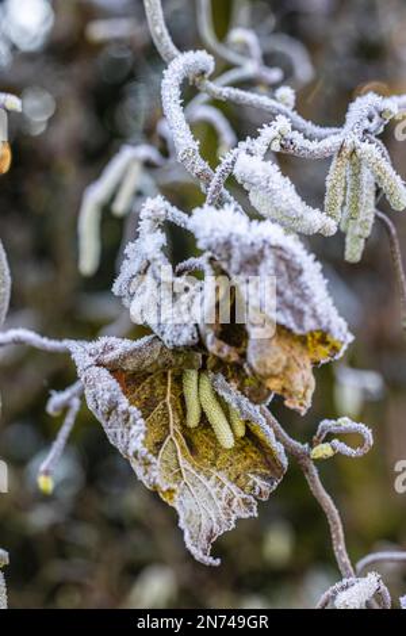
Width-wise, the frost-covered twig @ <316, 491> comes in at 4 mm.
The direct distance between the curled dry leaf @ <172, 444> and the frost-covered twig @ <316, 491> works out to 59 mm.
